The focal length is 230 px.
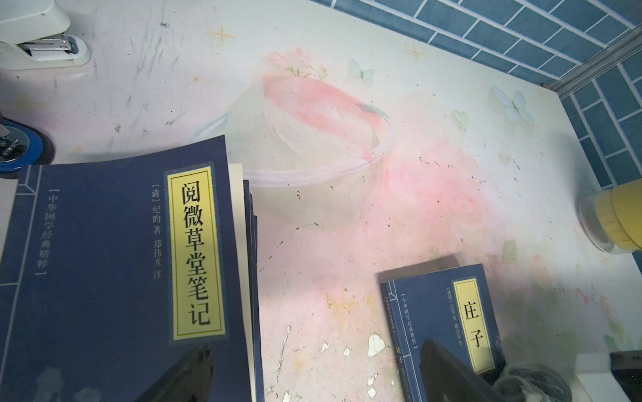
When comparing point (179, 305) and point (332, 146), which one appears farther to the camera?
point (332, 146)

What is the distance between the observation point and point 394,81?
375mm

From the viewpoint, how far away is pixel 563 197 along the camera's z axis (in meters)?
0.439

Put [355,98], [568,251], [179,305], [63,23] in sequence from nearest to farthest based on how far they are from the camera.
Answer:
1. [179,305]
2. [63,23]
3. [355,98]
4. [568,251]

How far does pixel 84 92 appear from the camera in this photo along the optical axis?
20.9 centimetres

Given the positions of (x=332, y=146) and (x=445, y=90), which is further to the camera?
(x=445, y=90)

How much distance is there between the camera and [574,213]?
1.428 feet

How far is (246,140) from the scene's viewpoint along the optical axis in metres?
0.248

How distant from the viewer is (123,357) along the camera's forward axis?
4.71 inches

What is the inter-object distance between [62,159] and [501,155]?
0.571 m

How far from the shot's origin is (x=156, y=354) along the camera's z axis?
0.122 metres

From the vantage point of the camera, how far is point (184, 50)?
0.260 m

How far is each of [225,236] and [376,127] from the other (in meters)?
0.259

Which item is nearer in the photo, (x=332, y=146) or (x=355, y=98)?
(x=332, y=146)

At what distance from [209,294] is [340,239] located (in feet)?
0.475

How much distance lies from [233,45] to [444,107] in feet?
1.091

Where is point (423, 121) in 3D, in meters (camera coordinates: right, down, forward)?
(0.158, -0.114, 0.367)

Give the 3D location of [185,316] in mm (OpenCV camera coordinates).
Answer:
(-78, 62, 127)

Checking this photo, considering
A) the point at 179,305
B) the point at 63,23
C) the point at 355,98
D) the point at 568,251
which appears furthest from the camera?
the point at 568,251

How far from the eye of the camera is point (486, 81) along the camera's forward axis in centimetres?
48.2

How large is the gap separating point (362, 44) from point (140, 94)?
12.33 inches

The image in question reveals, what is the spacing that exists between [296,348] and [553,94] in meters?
0.783

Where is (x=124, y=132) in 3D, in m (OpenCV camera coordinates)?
(-0.178, -0.058, 0.209)
